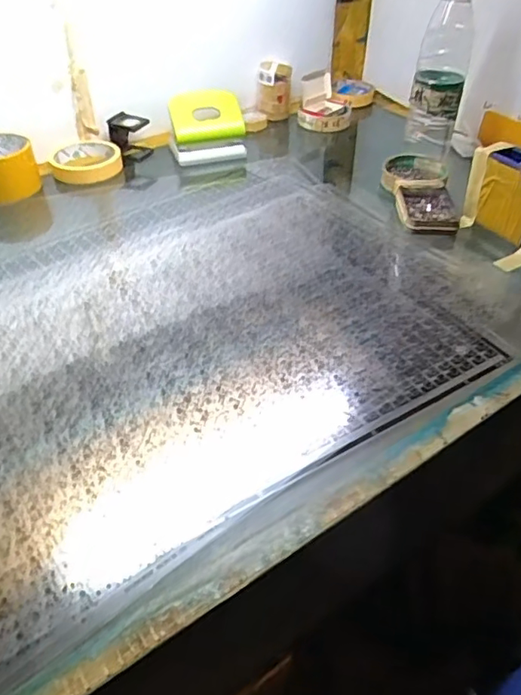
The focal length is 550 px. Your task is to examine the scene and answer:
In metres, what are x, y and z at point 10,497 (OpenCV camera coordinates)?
(-0.165, 0.099, 0.373)

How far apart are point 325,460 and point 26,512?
20.2 cm

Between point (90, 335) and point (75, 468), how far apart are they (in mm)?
144

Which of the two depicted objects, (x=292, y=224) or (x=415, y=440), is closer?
(x=415, y=440)

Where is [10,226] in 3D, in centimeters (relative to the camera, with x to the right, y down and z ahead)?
(-32.1, -15.6, 71.5)

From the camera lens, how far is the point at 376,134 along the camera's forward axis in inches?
38.22

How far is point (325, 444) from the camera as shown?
41.0 cm

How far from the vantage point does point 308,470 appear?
39.1 cm

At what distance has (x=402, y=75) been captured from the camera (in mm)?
1004

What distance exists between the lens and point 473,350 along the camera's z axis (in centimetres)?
48.3

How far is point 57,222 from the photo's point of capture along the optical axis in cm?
65.1

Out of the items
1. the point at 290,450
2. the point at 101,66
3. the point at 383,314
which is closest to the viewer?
the point at 290,450

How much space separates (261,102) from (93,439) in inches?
26.57

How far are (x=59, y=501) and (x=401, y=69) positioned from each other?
94.9cm

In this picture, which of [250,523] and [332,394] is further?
[332,394]

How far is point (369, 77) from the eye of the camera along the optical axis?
3.330 ft

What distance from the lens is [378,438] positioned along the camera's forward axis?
41.2cm

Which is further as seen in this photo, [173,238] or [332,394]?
[173,238]

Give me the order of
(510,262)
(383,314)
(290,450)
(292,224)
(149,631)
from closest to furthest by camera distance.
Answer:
(149,631), (290,450), (383,314), (510,262), (292,224)

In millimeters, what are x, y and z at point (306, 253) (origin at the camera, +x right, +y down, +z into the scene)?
(49, -100, 588)

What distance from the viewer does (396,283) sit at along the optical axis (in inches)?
21.77

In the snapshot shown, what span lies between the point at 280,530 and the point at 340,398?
0.122m

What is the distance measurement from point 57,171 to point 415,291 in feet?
1.600
